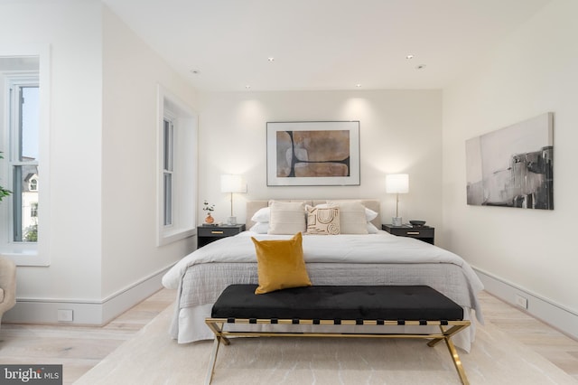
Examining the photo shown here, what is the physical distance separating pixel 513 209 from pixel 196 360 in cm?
324

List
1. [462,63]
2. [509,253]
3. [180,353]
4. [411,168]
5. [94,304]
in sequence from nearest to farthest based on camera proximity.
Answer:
[180,353], [94,304], [509,253], [462,63], [411,168]

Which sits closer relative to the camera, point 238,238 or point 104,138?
point 104,138

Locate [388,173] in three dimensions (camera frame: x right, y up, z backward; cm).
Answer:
(155, 30, -436)

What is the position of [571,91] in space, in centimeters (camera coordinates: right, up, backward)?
(228, 81, -226)

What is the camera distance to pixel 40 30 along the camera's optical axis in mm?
2426

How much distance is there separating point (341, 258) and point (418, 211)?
8.80 feet

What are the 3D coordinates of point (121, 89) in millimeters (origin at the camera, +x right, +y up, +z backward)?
(-1600, 979, -2674)

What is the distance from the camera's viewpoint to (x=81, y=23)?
242 cm

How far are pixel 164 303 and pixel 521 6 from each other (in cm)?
437

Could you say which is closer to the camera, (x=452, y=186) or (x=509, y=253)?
(x=509, y=253)

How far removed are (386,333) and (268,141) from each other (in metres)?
3.13

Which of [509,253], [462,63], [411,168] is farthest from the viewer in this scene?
[411,168]

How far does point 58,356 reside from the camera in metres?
1.95

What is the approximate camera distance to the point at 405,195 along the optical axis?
14.2 feet

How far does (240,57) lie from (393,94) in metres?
2.42

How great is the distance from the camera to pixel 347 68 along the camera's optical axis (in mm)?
3598

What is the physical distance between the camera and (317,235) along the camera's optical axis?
10.6ft

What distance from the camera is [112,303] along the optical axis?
2.51 metres

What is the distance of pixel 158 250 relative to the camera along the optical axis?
132 inches

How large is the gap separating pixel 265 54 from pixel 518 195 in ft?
10.0

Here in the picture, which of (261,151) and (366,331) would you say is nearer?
(366,331)

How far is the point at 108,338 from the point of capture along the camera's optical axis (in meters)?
2.19
